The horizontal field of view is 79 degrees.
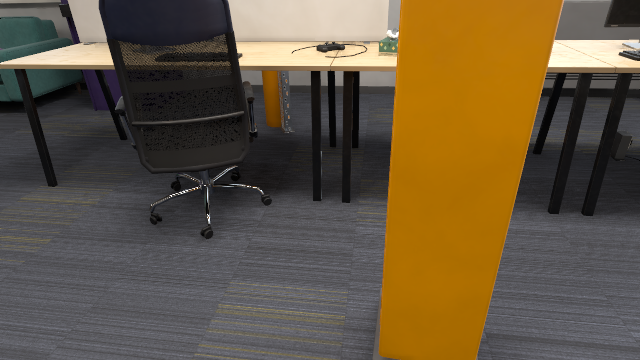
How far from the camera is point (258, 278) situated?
1662mm

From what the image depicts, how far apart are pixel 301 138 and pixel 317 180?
96.0 centimetres

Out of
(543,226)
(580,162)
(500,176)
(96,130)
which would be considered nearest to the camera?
(500,176)

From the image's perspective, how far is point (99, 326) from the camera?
145.5 centimetres

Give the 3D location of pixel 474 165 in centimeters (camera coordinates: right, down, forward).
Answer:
(34.3, -3.2, 86.5)

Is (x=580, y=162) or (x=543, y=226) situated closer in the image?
(x=543, y=226)

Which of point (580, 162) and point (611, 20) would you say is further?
point (580, 162)

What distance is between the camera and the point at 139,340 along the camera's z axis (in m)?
1.395

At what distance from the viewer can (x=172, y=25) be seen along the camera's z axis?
4.796ft

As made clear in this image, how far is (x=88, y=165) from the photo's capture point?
271.2 centimetres

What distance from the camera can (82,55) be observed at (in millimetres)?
2292

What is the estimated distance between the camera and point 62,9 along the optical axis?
3333 millimetres

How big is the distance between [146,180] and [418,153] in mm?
2090

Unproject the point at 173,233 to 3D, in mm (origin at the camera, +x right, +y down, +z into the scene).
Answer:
(-741, 271, 1969)

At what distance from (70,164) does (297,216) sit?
1786 mm

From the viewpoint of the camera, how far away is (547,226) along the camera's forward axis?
1.940 m

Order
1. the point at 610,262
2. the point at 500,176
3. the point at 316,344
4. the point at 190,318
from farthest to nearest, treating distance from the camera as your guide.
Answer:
the point at 610,262
the point at 190,318
the point at 316,344
the point at 500,176

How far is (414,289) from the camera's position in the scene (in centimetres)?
106.6

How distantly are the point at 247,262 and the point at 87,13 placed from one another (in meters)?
2.098

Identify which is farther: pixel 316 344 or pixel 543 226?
pixel 543 226

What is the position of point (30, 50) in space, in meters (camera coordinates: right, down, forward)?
(-2.750, -1.230, 3.698)

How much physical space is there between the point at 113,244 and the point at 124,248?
0.251ft

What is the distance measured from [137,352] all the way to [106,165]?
68.70 inches
